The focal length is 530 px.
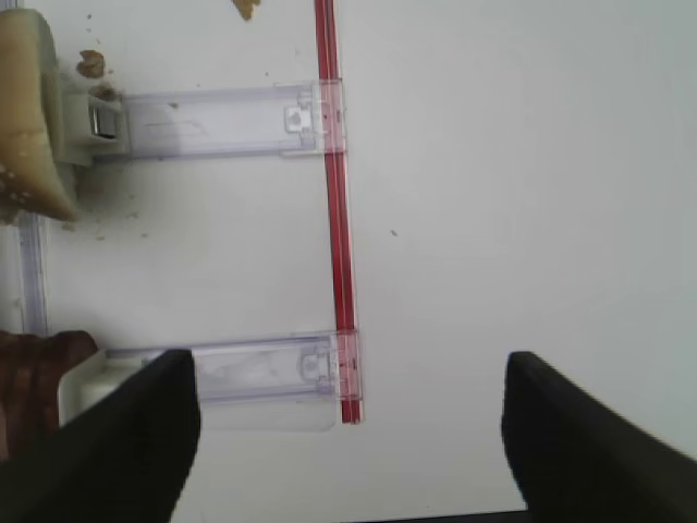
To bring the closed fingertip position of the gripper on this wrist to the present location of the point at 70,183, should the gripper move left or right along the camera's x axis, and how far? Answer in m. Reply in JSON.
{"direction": "left", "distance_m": 0.119}

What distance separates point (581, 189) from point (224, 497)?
25.7 cm

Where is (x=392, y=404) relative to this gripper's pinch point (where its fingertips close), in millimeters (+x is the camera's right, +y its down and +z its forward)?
(23, 55, 174)

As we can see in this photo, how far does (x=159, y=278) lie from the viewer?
28.6cm

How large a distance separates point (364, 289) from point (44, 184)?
0.16 meters

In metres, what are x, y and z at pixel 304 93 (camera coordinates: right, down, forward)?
(-0.025, -0.081, 0.284)

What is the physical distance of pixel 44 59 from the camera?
202mm

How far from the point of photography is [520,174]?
29.0 cm

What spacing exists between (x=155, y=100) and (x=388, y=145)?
12.5 centimetres

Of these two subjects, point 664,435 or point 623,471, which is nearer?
point 623,471

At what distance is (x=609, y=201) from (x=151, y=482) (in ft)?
0.90

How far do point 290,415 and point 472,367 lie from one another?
0.10 meters

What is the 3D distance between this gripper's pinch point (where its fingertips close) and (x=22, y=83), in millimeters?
160

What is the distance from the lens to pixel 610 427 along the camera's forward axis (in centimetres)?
8.5

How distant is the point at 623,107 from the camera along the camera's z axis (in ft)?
0.95

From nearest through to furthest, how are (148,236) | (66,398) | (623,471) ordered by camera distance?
(623,471) < (66,398) < (148,236)

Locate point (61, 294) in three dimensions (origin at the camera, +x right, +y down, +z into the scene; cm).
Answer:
(-15.4, 2.6, 28.4)

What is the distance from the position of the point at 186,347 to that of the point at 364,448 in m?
0.11

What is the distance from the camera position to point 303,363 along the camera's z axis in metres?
0.29

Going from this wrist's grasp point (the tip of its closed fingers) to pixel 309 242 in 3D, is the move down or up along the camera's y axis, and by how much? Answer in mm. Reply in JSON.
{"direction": "up", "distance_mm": 34}

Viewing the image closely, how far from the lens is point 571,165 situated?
0.955 feet

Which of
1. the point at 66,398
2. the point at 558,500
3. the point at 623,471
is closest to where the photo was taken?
the point at 623,471

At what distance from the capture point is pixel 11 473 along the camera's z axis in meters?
0.07

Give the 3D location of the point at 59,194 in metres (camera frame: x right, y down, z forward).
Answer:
(-0.111, -0.019, 0.204)

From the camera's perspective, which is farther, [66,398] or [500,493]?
[500,493]

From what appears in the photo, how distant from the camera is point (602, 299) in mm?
295
